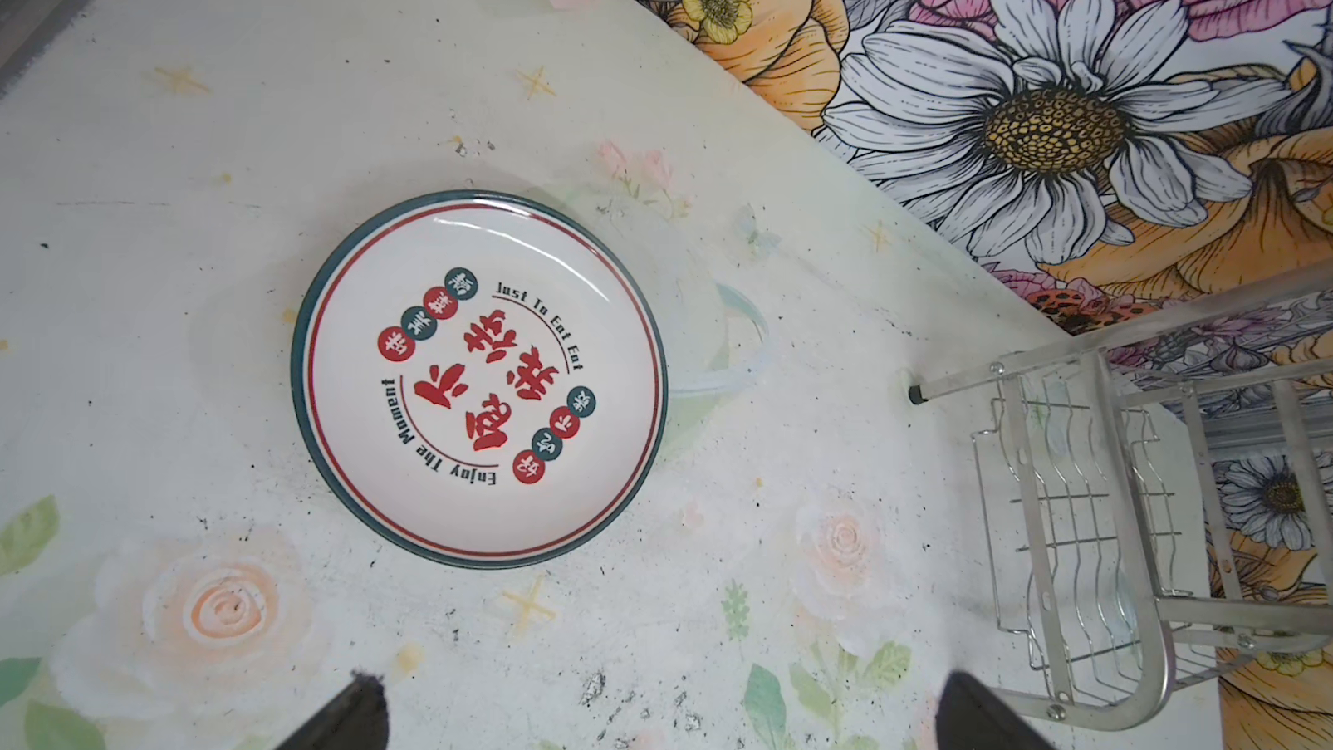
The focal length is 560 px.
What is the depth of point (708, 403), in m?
0.402
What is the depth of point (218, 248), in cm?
28.7
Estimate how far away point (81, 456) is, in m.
0.247
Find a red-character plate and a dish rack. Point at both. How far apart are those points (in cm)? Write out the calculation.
Red-character plate: at (478, 353), depth ≈ 32.6 cm
Dish rack: at (1154, 620), depth ≈ 33.5 cm
Offset in the image plane ≈ 42.8 cm
Depth offset = 33.5 − 32.6 = 0.9 cm
Distance = √(offset in the image plane² + depth offset²) = √(42.8² + 0.9²) = 42.8 cm
